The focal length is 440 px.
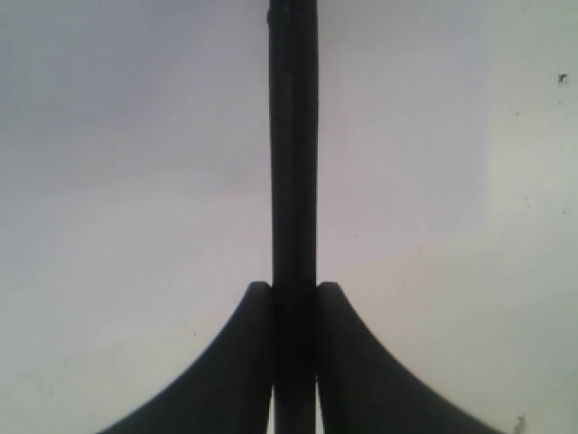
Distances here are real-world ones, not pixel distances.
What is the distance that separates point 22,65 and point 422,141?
0.136 metres

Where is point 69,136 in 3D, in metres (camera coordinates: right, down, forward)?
(-0.068, -0.019, 0.139)

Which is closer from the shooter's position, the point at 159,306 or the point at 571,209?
the point at 159,306

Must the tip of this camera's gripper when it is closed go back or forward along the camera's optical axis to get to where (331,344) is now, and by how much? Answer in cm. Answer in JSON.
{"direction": "back", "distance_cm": 3.2}

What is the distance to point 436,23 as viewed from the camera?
0.508ft

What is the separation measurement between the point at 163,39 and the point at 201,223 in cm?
6.3

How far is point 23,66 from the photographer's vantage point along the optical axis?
0.424 ft

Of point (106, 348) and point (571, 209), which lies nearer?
point (106, 348)

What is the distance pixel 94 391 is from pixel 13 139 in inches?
4.02

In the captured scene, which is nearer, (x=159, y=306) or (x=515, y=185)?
(x=159, y=306)

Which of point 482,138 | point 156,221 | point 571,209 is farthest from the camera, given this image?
point 571,209

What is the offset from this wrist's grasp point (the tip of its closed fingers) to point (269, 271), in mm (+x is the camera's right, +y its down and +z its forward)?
(-9, -2, 56)

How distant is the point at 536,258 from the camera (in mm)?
211

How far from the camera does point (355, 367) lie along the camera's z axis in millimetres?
78

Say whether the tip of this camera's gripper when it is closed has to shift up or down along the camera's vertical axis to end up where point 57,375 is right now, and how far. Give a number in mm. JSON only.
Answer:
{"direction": "down", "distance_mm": 35}

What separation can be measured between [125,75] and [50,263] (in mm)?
69

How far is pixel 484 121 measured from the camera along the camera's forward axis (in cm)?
17.5

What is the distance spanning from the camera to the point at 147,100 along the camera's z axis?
0.462 feet

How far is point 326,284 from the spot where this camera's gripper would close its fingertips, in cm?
1.3

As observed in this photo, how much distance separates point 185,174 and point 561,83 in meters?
0.150

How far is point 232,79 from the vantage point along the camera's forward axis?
0.145 metres

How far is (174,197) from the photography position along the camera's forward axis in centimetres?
15.5

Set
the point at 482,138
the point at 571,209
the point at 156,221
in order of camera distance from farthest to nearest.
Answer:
the point at 571,209 → the point at 482,138 → the point at 156,221

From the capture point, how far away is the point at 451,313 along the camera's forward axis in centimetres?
21.2

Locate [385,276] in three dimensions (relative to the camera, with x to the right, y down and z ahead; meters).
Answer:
(0.042, 0.034, 0.193)

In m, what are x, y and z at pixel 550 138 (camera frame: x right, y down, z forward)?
(0.109, -0.024, 0.186)

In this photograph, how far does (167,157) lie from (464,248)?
13.3 cm
